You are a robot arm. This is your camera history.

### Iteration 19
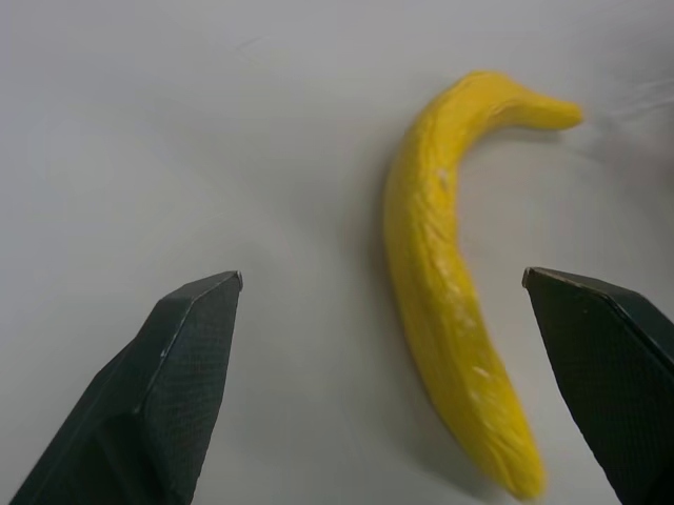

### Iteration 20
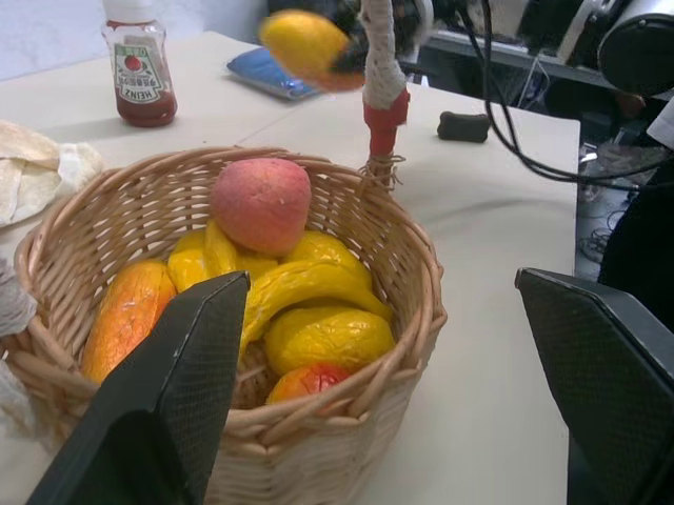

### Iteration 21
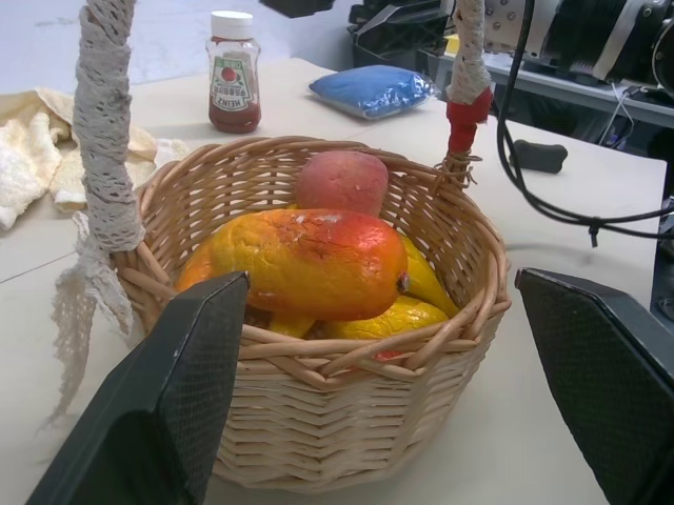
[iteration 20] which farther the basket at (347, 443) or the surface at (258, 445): the basket at (347, 443)
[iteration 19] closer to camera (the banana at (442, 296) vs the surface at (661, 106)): the banana at (442, 296)
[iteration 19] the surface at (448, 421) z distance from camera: 120 mm
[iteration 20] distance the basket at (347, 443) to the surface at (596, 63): 331 mm
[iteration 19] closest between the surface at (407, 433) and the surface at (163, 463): the surface at (163, 463)
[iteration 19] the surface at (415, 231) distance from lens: 126 mm
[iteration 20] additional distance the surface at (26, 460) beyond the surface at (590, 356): 136 mm
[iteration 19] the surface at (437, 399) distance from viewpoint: 120 mm
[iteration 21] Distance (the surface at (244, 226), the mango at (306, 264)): 45 mm
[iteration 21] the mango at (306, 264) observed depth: 193 mm
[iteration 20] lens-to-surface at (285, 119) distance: 571 mm
